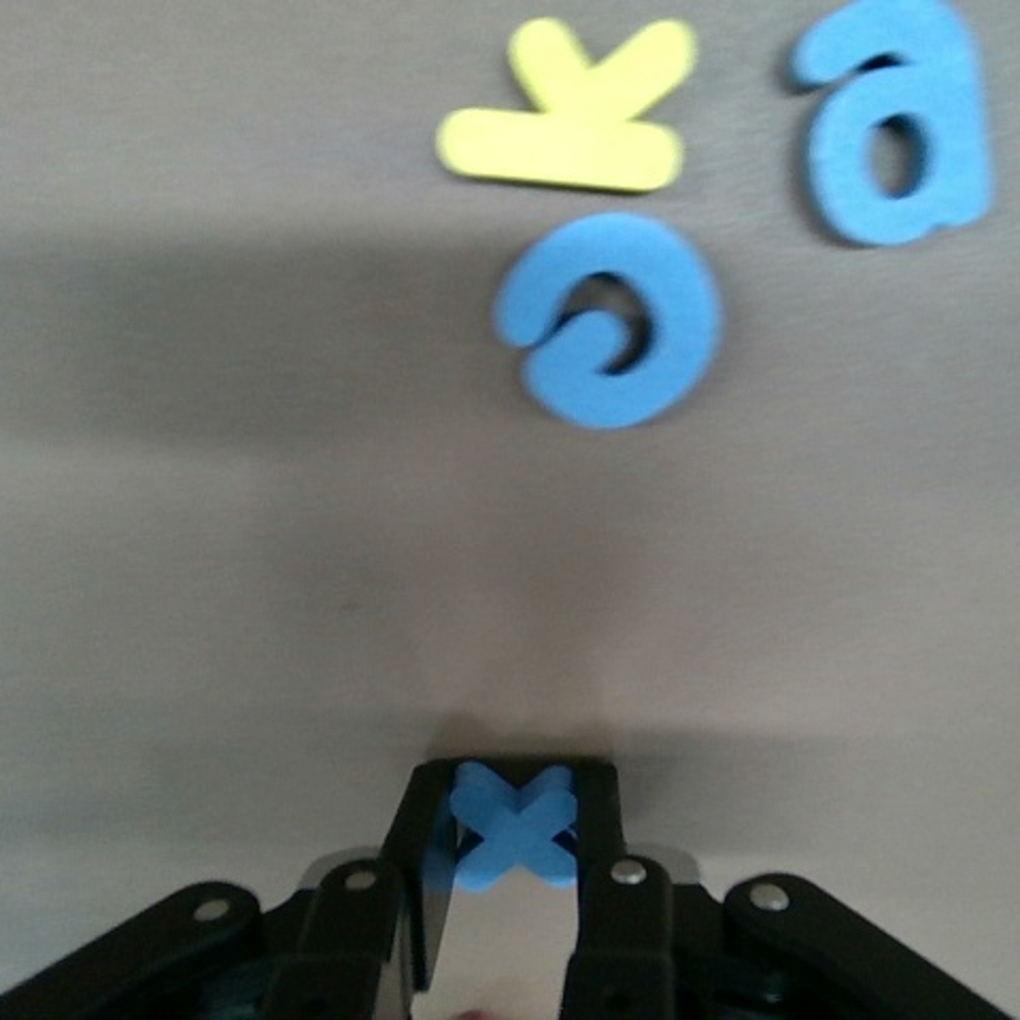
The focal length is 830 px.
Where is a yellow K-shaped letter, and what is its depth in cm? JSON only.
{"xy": [585, 139], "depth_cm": 11.6}
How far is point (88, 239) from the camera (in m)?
0.127
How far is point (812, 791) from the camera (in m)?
0.157
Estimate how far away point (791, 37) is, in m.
0.118
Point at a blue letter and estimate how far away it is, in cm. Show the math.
Position in the image: (933, 90)
Edges: (811, 134), (982, 103)
Size in pixels = √((982 - 811)² + (134 - 103)²) = 174 px
Physical size ≈ 2.4 cm
Distance = focal length · physical size / size in pixels = 830 · 2.4 / 174 = 11.4 cm
